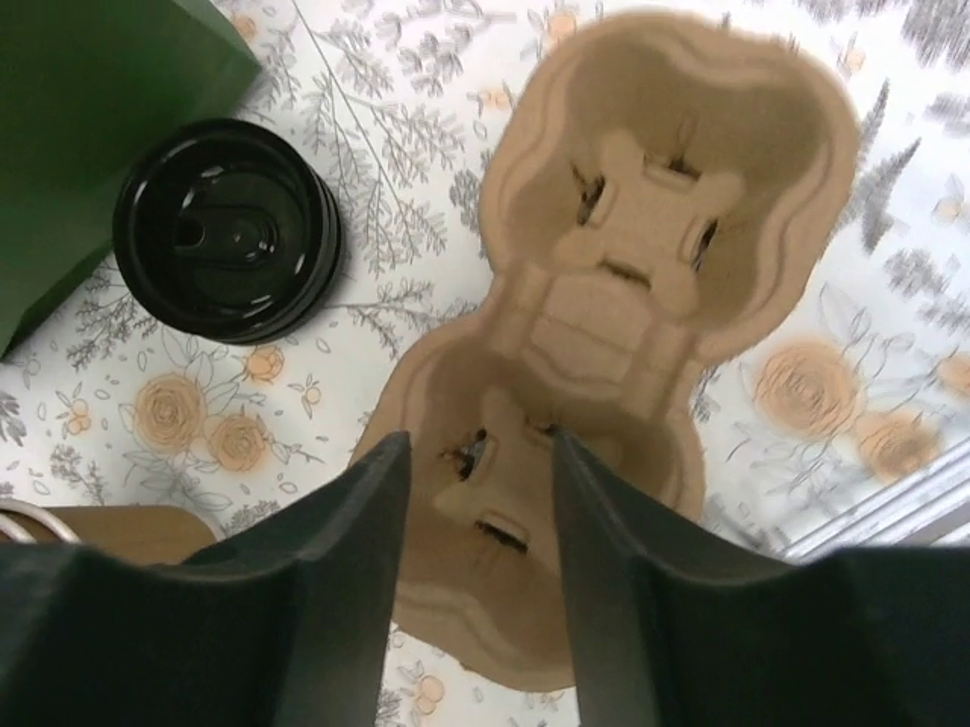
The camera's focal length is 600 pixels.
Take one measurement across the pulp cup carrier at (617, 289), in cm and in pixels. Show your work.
Actual size ≈ 21.4 cm
Edges: (447, 653), (738, 31)
Size in pixels = √((738 - 447)² + (653 - 31)²) = 687 px
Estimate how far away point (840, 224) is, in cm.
24.2
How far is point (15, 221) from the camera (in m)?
0.234
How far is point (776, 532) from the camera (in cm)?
23.5
